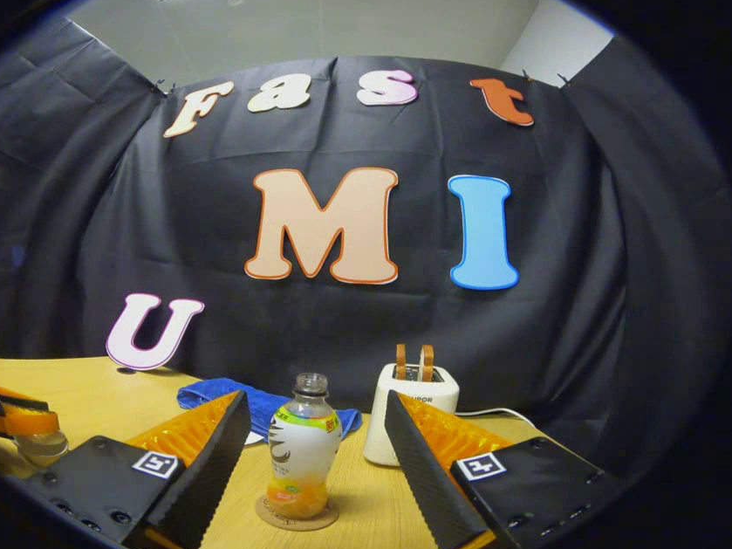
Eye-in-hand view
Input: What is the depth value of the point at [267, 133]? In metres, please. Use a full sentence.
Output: The point at [267, 133] appears at a camera distance of 0.725 meters.
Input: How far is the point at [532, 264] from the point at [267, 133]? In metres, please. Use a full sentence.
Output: From the point at [532, 264] to the point at [267, 133] it is 0.871 meters.
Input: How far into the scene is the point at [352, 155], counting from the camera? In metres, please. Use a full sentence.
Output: The picture puts the point at [352, 155] at a depth of 0.683 meters.
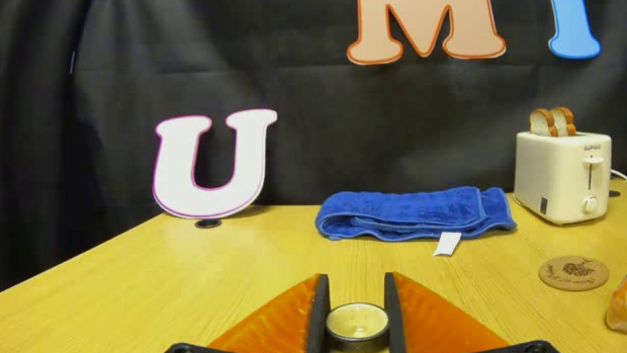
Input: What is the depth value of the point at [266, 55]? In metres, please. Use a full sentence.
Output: The point at [266, 55] appears at a camera distance of 0.746 meters.
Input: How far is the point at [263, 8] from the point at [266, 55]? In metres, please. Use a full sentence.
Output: From the point at [263, 8] to the point at [266, 55] it is 0.139 meters.
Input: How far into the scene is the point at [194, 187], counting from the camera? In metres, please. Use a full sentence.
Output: The picture puts the point at [194, 187] at a depth of 0.709 meters.
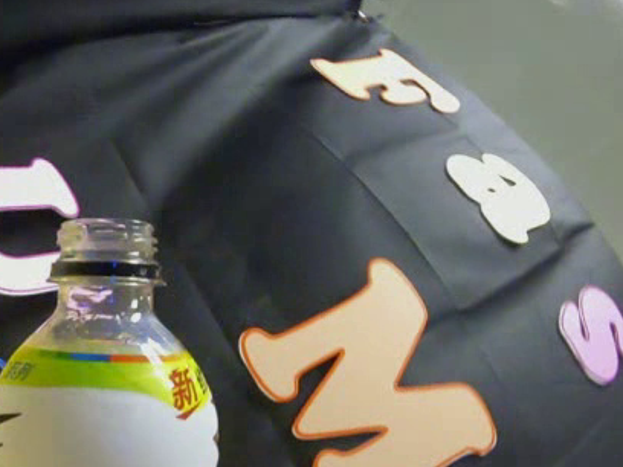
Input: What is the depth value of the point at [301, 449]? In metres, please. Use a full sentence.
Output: The point at [301, 449] appears at a camera distance of 0.644 meters.
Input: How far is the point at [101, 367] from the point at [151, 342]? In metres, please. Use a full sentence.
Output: From the point at [101, 367] to the point at [151, 342] it is 0.017 meters.
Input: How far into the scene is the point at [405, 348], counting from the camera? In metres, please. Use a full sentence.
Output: The picture puts the point at [405, 348] at a depth of 0.757 meters.
